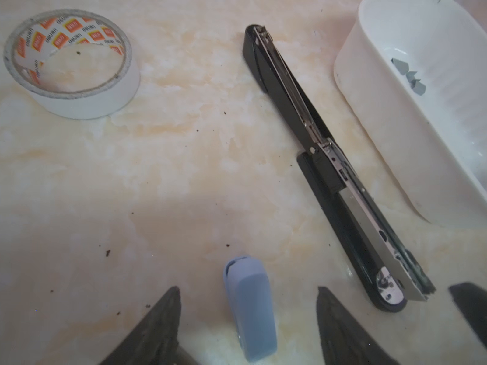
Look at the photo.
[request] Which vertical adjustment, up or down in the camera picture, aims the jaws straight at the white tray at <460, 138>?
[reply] Up
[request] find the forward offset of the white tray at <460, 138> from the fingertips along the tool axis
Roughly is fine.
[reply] Approximately 8 in
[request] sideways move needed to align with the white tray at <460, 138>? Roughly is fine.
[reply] Right by 11 in
